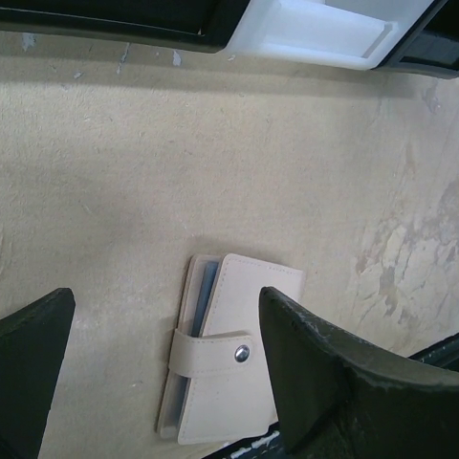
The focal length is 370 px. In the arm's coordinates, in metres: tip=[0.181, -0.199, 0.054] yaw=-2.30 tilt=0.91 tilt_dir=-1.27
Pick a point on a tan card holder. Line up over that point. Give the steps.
Tan card holder: at (217, 392)
Going straight down, the gripper lands at: (120, 276)
Offset right in the image ~ 0.047 m
Offset up in the image ~ -0.066 m
Image right, in the arm's axes = (cos(yaw), sin(yaw)) = (cos(-2.30), sin(-2.30)) = (-0.666, -0.746)
Image up, in the arm's axes = (-sin(yaw), cos(yaw)) = (0.746, -0.666)
Move = offset right * image right + offset up * image up = 0.047 * (-0.666, -0.746) + (-0.066) * (0.746, -0.666) = (-0.081, 0.009) m
Goal = tip + move = (0.181, -0.199) + (-0.081, 0.009) = (0.100, -0.190) m
Distance to move = sqrt((-0.081)**2 + 0.009**2) = 0.081 m
Lined up already (within 0.02 m)? 0.081 >= 0.02, so no
